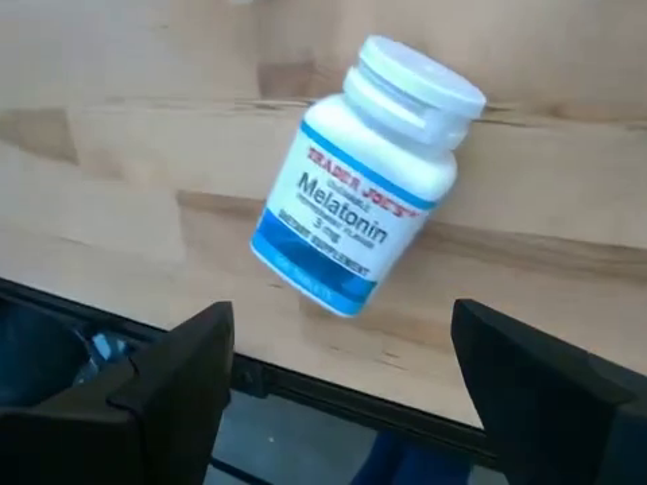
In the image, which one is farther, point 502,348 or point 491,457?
point 491,457

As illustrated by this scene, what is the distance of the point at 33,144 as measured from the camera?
252mm

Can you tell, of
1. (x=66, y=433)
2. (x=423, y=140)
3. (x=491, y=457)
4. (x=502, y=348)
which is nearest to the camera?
(x=66, y=433)

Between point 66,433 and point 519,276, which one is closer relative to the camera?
point 66,433

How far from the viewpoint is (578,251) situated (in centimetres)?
14.6

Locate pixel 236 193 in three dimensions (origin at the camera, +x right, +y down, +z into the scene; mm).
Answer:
(-40, -22, 199)

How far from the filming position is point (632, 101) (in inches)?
4.91

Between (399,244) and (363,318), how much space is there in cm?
6.8

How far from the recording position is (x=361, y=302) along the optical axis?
15.0 cm

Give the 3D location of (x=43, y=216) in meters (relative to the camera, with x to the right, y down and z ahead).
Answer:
(-0.182, -0.017, 0.276)

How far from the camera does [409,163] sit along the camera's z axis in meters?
0.124

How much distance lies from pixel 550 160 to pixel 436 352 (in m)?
0.089

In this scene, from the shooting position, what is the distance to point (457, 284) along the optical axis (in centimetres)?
16.9

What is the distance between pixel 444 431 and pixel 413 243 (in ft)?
0.304

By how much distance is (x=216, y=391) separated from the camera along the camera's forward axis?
0.090 meters

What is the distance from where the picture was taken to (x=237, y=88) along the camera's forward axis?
0.177 metres

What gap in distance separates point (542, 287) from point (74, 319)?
0.990 feet

